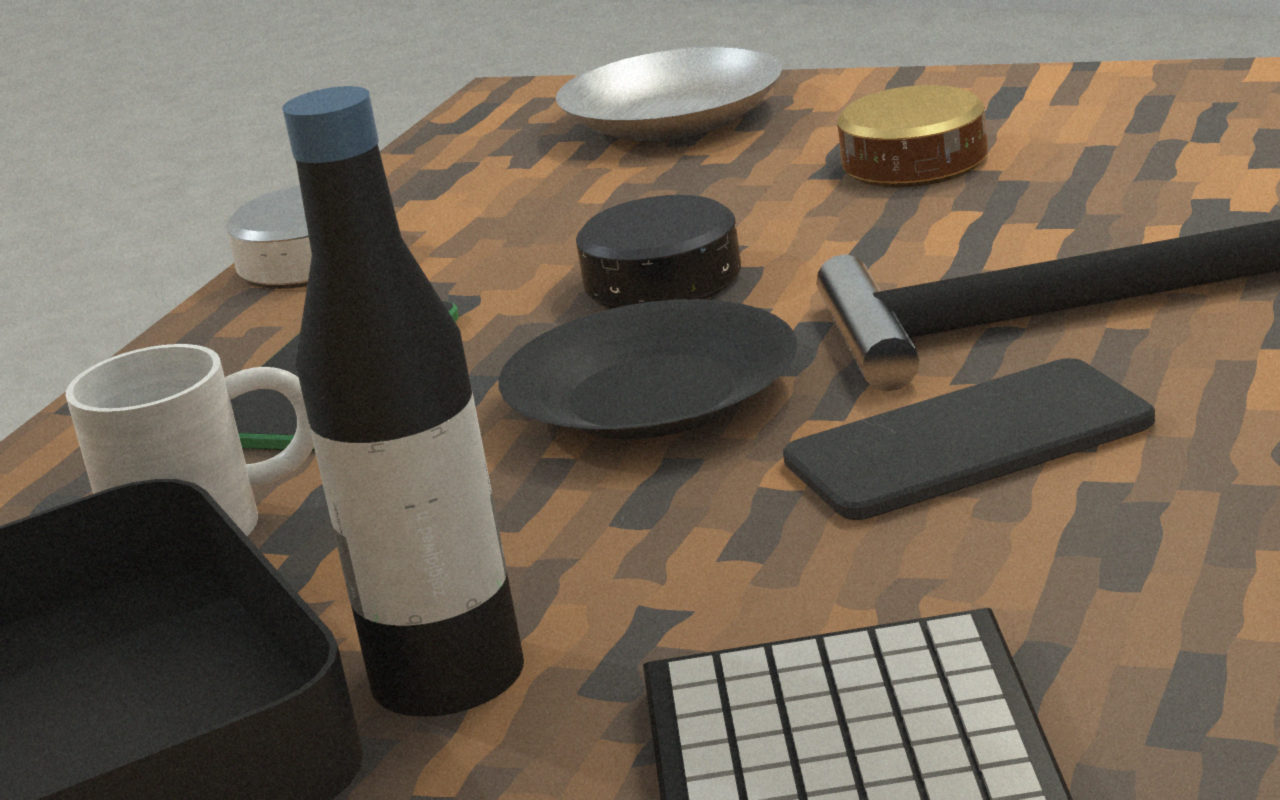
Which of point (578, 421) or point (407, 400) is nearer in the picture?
point (407, 400)

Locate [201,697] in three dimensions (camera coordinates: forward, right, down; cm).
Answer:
(84.8, -17.0, 11.5)

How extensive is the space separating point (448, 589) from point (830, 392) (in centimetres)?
28.3

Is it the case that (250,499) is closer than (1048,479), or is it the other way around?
(1048,479)

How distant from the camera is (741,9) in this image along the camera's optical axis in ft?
15.99

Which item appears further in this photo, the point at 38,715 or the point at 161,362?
the point at 161,362

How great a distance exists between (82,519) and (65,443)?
0.18m

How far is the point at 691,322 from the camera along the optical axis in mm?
1084

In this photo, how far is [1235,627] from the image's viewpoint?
0.79m

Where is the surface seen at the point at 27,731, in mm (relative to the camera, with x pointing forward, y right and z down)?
(843, -236, 128)

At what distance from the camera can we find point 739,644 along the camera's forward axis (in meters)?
0.83

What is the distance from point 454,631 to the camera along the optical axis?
80.4 cm

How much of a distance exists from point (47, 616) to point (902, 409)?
0.38 meters

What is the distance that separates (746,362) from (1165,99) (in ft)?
1.37

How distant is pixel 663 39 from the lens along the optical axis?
474.7 cm

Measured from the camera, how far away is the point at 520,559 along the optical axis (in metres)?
0.92

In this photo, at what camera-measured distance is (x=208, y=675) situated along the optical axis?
0.86 meters
